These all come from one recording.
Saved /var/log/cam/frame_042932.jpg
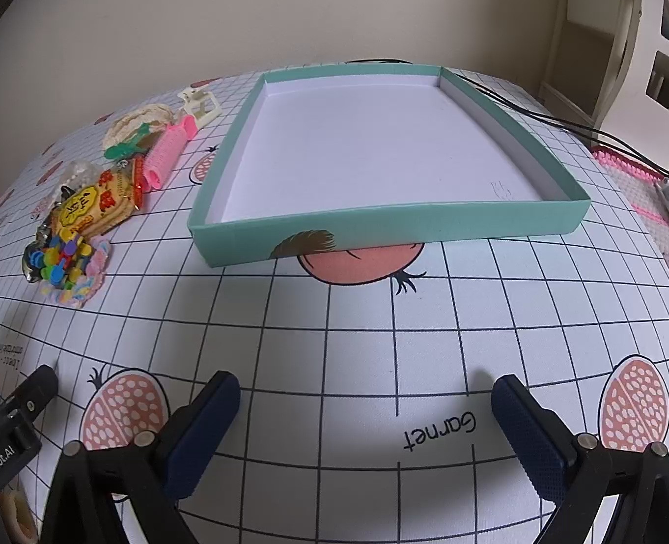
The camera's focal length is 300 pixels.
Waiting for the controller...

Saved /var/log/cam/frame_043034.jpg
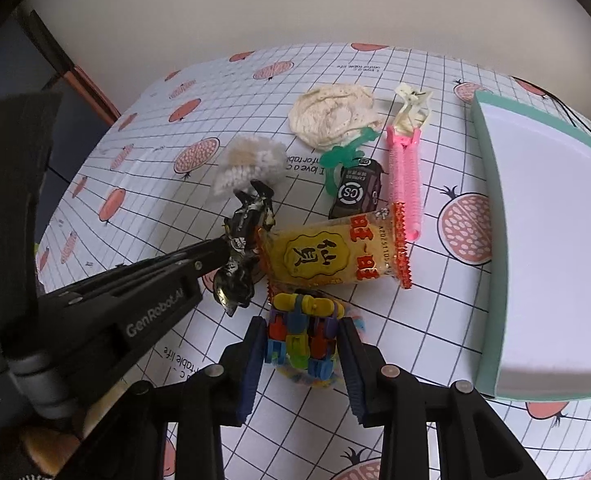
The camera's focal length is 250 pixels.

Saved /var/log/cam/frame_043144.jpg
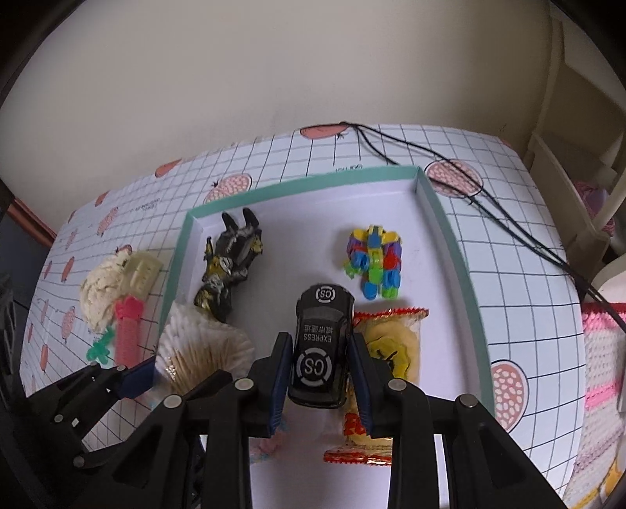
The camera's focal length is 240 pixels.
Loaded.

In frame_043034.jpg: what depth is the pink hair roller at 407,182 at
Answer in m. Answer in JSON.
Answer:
{"answer_m": 0.170}
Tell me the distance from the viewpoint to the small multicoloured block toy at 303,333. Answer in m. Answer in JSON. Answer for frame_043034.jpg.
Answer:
{"answer_m": 0.108}
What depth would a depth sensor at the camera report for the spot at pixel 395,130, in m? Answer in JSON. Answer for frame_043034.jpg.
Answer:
{"answer_m": 0.197}
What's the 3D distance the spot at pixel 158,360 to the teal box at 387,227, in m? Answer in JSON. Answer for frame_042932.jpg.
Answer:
{"answer_m": 0.130}
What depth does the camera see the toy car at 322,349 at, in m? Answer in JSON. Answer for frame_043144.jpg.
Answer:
{"answer_m": 0.117}
